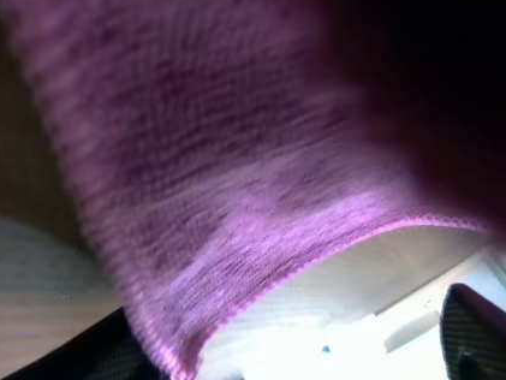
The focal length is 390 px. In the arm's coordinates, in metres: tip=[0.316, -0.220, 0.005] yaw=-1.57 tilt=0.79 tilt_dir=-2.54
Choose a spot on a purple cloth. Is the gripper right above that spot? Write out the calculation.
Purple cloth: at (233, 179)
Where the gripper would land: (273, 247)
Gap right in the image ≈ -0.003 m
Gap up in the image ≈ 0.031 m
Image right, in the arm's axes = (cos(yaw), sin(yaw)) = (cos(-1.57), sin(-1.57)) = (0.001, -1.000)
Image up, in the arm's axes = (-sin(yaw), cos(yaw)) = (1.000, 0.001)
Move = gap right * image right + gap up * image up = -0.003 * (0.001, -1.000) + 0.031 * (1.000, 0.001) = (0.031, 0.003) m
Target = tip + move = (0.316, -0.220) + (0.031, 0.003) = (0.347, -0.217) m
Length of the move = sqrt(0.031^2 + 0.003^2) = 0.031 m
Lined up (within 0.02 m)? 0.031 >= 0.02, so no
